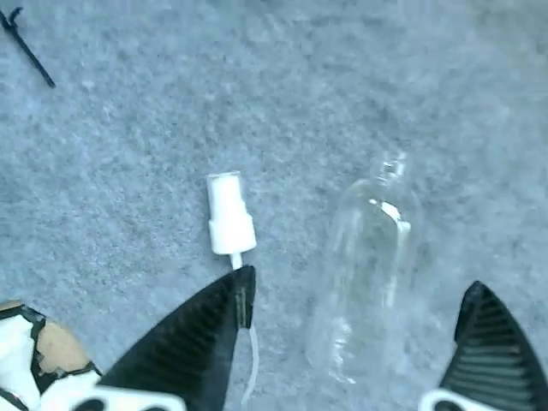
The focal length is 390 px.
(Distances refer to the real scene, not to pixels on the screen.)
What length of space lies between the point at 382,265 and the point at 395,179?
0.048m

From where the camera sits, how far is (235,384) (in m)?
0.234

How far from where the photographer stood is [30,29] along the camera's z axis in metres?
0.187

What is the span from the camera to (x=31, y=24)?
18.6 centimetres

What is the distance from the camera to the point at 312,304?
0.717 ft

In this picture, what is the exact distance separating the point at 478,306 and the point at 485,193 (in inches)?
4.52

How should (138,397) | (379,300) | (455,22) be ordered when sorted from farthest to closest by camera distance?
(379,300) → (455,22) → (138,397)

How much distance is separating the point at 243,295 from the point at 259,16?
0.134m

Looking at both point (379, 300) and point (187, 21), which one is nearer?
point (187, 21)

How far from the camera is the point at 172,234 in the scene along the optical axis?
8.30 inches

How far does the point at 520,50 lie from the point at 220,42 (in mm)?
142

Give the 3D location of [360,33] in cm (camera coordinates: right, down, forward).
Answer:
(3.6, -8.1, 18.2)

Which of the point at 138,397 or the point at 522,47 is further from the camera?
the point at 522,47

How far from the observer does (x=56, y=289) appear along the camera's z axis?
0.222m

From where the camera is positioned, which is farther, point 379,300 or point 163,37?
point 379,300

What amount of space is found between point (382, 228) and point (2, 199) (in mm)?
206

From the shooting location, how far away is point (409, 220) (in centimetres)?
20.4

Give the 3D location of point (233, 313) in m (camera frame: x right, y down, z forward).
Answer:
(-0.014, 0.031, 0.109)

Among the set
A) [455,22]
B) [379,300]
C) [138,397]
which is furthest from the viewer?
[379,300]

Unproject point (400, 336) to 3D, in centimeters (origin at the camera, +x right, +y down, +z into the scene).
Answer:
(6.7, 7.5, 22.3)

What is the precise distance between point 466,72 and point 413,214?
0.073m

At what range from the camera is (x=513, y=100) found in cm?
18.8

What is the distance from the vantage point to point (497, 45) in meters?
0.182
